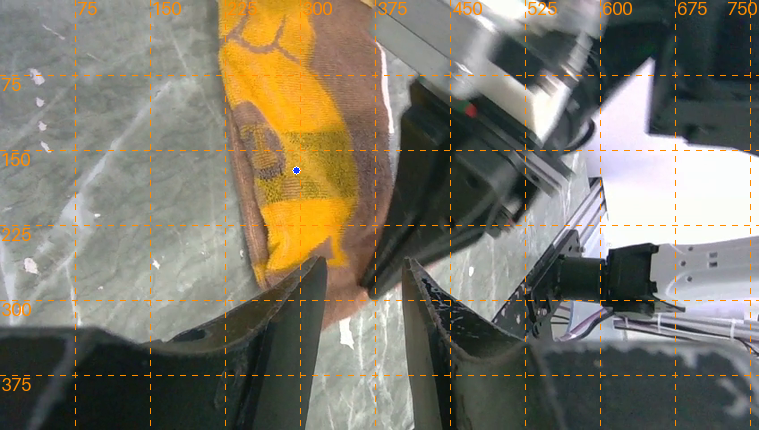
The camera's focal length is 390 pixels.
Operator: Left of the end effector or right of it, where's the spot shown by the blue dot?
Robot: Left!
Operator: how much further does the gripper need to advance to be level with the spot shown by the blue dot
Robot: It's 9.0 centimeters.
